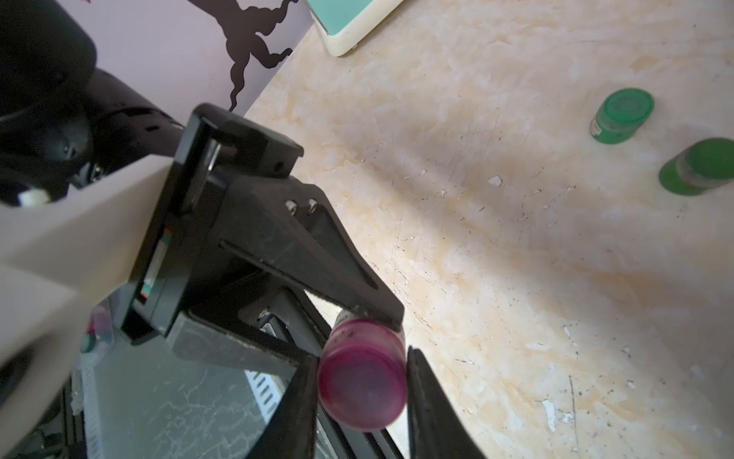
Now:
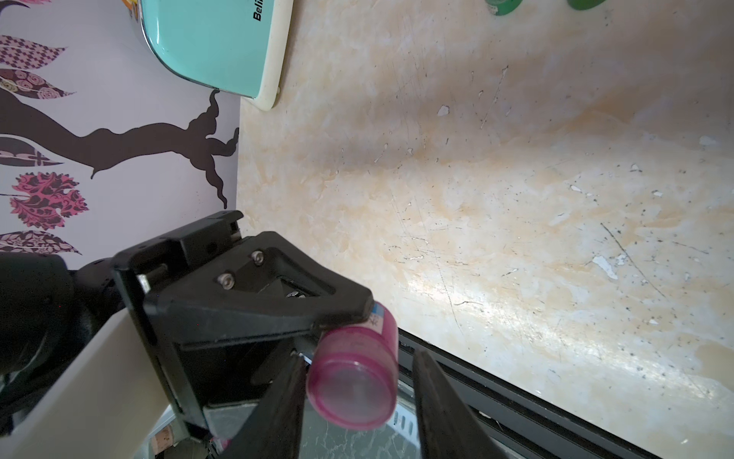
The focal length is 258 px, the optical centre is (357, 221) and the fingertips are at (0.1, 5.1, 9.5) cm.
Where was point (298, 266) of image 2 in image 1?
[343, 242]
